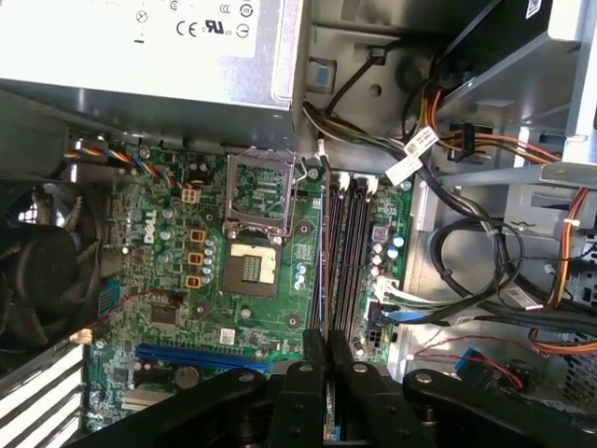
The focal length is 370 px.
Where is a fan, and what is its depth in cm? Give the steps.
Location: (48, 259)
Edge pixels: (50, 184), (50, 343)
Span in the image = 343 − 184 = 159 px
Real span ≈ 8.8 cm
Distance = focal length × real span ÷ span in the image = 370 × 8.8 ÷ 159 = 20.5 cm
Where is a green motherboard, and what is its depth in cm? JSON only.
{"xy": [212, 294], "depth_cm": 29.7}
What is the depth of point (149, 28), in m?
0.14
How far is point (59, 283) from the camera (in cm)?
20.6
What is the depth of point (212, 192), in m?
0.29
